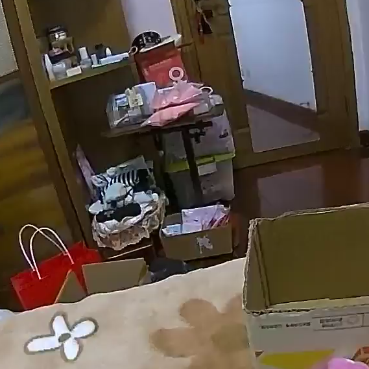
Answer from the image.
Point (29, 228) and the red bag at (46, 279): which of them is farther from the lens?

Point (29, 228)

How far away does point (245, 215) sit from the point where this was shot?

~165 centimetres

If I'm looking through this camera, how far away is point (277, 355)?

~27 centimetres

